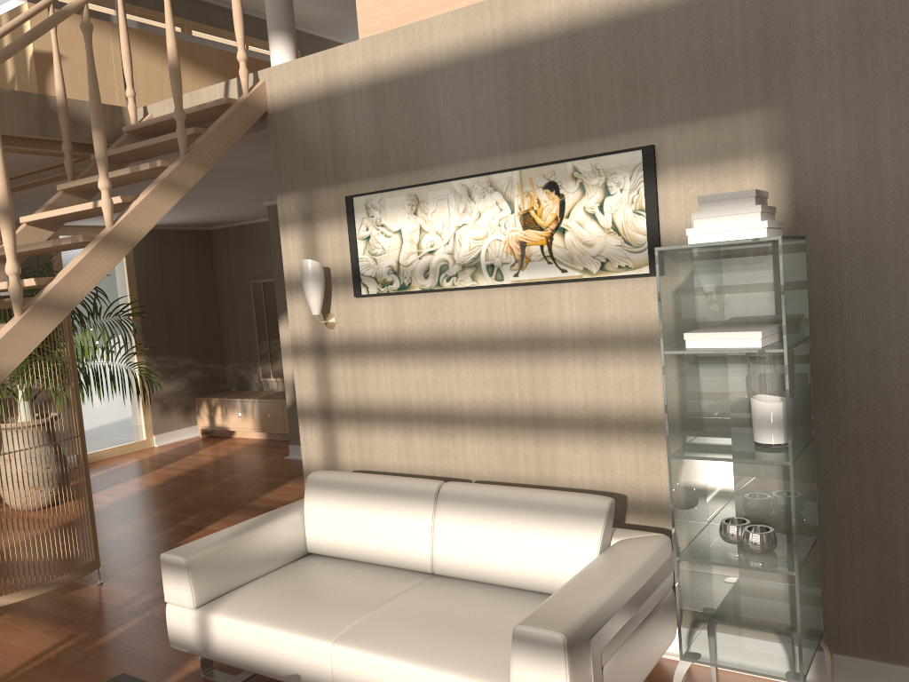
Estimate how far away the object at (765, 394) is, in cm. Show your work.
Edge pixels: (765, 353), (769, 446)
Actual size ~ 28.5 cm
Size in the image = sqrt((769 - 765)**2 + (446 - 353)**2) = 93 px
Focal length ~ 790 px
Distance = focal length * actual size / size in the image = 790 * 28.5 / 93 = 242.1 cm
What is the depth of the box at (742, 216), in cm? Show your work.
Edge pixels: (691, 215), (775, 212)
Actual size ~ 25.4 cm
Size in the image = sqrt((775 - 691)**2 + (215 - 212)**2) = 84 px
Distance = focal length * actual size / size in the image = 790 * 25.4 / 84 = 238.9 cm
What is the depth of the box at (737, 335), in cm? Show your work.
Edge pixels: (684, 338), (779, 336)
Actual size ~ 29.2 cm
Size in the image = sqrt((779 - 684)**2 + (338 - 336)**2) = 95 px
Distance = focal length * actual size / size in the image = 790 * 29.2 / 95 = 242.8 cm
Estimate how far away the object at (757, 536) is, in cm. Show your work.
Edge pixels: (741, 538), (777, 538)
Actual size ~ 11.0 cm
Size in the image = 777 - 741 = 36 px
Distance = focal length * actual size / size in the image = 790 * 11.0 / 36 = 241.4 cm
